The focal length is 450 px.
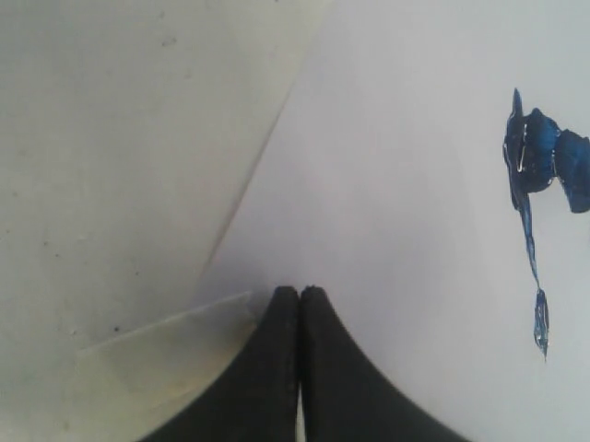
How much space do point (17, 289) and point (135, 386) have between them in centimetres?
3.4

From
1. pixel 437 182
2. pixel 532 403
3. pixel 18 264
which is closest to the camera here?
pixel 18 264

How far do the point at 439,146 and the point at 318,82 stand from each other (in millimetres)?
50

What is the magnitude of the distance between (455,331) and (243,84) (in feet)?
0.379

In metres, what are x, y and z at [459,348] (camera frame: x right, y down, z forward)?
(0.060, 0.054, 0.166)

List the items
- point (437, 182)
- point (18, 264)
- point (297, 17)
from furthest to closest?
point (437, 182), point (297, 17), point (18, 264)

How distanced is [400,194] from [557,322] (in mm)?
112

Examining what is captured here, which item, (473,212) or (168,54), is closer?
(168,54)

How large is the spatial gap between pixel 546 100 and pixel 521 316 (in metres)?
0.085

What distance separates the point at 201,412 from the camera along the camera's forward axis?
0.066 m

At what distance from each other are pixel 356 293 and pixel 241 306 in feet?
0.124

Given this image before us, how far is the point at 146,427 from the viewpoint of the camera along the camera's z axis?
0.108 m

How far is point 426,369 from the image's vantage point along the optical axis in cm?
15.8

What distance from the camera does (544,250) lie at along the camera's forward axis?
0.186 m

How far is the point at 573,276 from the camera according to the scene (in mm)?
200

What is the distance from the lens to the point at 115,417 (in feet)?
0.343

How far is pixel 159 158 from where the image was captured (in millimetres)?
105

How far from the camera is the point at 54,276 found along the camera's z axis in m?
0.097

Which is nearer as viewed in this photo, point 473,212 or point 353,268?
point 353,268

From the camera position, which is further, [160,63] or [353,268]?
[353,268]

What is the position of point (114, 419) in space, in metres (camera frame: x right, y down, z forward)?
(-0.041, 0.050, 0.104)

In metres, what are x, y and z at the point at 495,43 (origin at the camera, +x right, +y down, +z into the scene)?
(0.069, -0.054, 0.157)

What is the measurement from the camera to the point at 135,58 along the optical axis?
0.328 feet
